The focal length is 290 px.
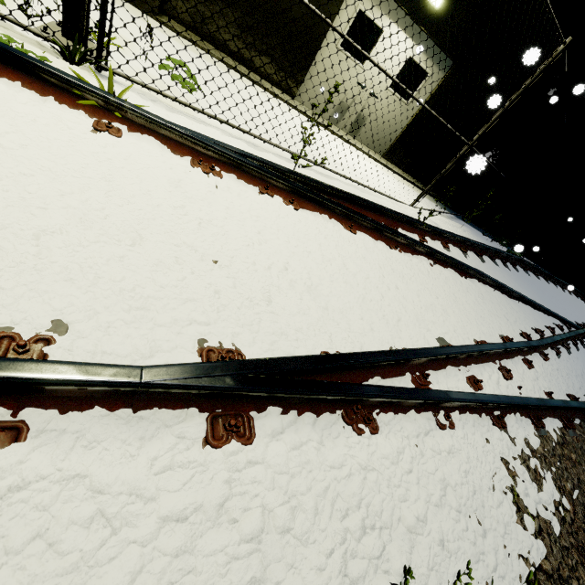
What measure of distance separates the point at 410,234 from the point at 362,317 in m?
2.60

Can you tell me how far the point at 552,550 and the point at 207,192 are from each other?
3462mm

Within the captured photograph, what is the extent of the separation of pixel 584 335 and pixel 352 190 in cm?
597

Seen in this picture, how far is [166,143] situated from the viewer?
234 centimetres

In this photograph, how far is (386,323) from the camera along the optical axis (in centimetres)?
243

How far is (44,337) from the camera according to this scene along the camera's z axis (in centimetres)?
106

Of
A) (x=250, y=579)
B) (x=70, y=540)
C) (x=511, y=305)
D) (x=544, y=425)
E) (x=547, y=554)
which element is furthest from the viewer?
(x=511, y=305)

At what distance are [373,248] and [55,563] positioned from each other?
3215mm

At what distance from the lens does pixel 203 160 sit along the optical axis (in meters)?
2.49

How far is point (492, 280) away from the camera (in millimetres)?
4703

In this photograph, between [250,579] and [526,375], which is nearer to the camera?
[250,579]

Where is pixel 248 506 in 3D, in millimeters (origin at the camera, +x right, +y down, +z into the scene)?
(-165, 798, 1089)

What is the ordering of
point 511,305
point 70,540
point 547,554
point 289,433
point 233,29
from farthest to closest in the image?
point 233,29
point 511,305
point 547,554
point 289,433
point 70,540

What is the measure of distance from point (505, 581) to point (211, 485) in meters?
1.76

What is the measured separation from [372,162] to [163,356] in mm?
7747

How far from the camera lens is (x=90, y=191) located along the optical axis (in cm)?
167

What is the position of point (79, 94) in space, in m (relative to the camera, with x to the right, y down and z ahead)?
(-1.47, -1.37, 2.02)

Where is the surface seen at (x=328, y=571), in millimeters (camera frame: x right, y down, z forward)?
(137, 1061, 1111)

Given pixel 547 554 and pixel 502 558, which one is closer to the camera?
pixel 502 558

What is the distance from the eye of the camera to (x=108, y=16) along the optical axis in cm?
414

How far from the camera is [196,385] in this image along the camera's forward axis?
1.08m

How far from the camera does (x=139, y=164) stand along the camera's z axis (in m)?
2.03

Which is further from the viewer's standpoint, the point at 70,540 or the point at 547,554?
the point at 547,554
